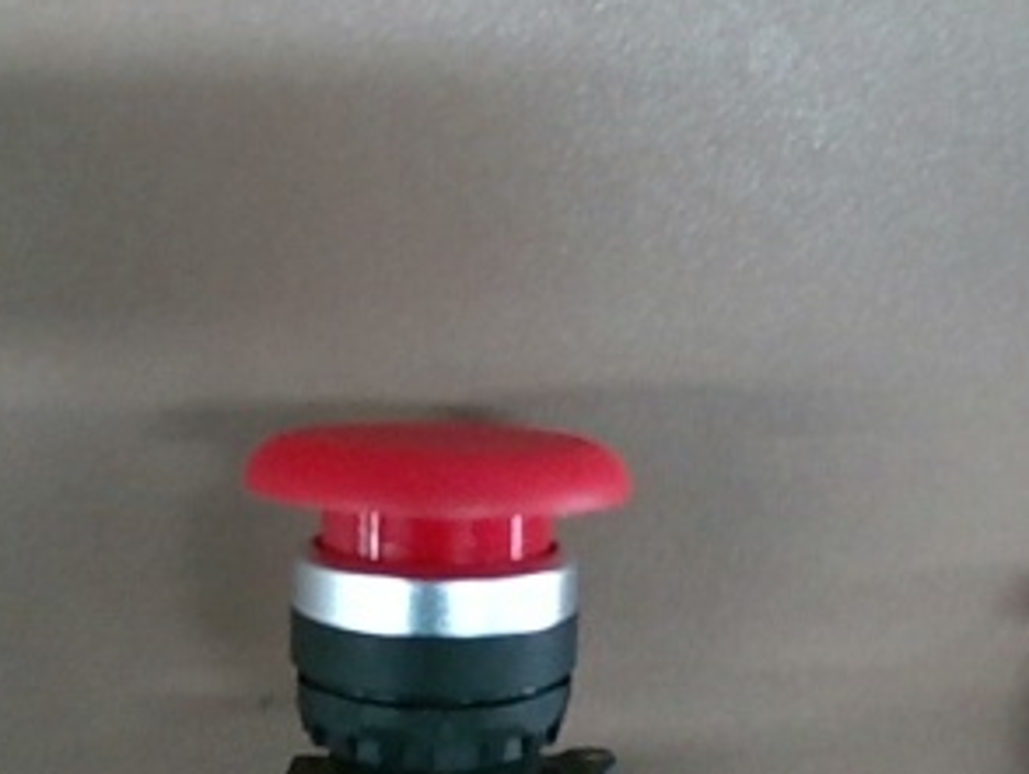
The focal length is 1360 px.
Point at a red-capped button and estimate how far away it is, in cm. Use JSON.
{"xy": [414, 495], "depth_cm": 13.3}
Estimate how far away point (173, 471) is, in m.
0.166
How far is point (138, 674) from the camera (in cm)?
17.2
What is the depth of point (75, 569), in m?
0.168
